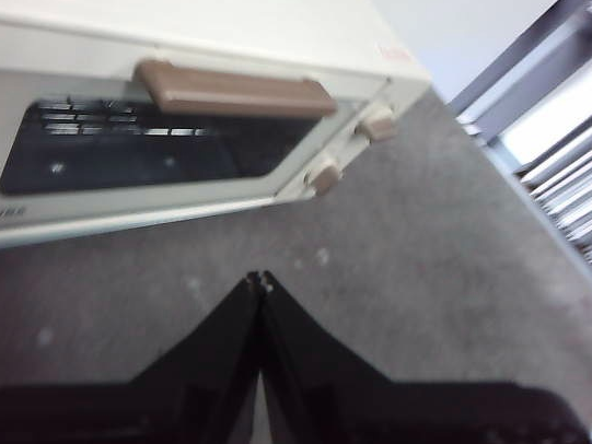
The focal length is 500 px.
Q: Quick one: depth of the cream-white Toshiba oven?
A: Maybe 249 mm.
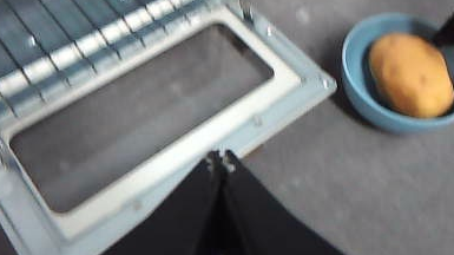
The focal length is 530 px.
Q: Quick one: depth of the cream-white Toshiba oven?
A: Maybe 529 mm.
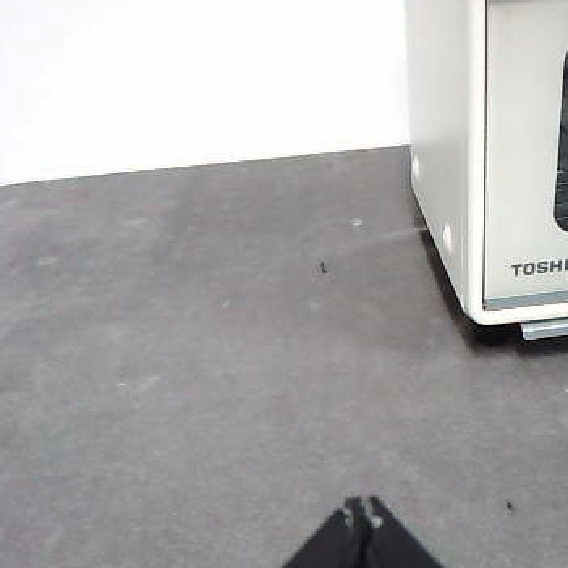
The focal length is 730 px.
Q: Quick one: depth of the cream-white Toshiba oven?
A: Maybe 332 mm.
